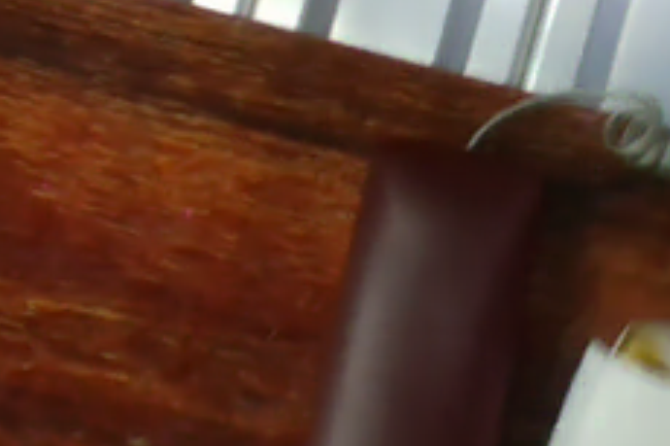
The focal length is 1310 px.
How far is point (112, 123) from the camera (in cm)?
36.5
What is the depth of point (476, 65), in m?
0.366
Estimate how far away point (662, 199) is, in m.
0.361
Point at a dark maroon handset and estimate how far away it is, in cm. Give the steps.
Pixel: (423, 348)
Edges: (329, 352), (506, 389)
Size in pixels = sqrt((506 - 329)**2 + (389 - 352)**2) = 181 px
Actual size ~ 4.6 cm
Depth = focal length * actual size / size in pixels = 1310 * 4.6 / 181 = 33.3 cm
